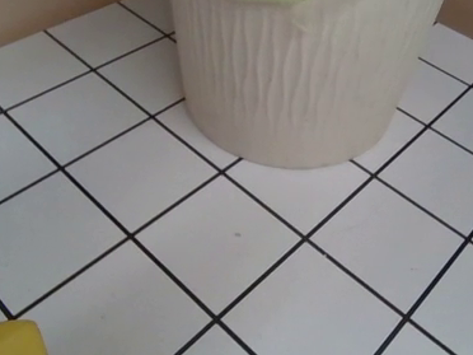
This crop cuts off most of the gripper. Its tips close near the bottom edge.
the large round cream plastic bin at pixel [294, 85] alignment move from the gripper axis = 0.004 m to the right and 0.045 m down.
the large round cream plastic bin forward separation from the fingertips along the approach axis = 0.302 m.
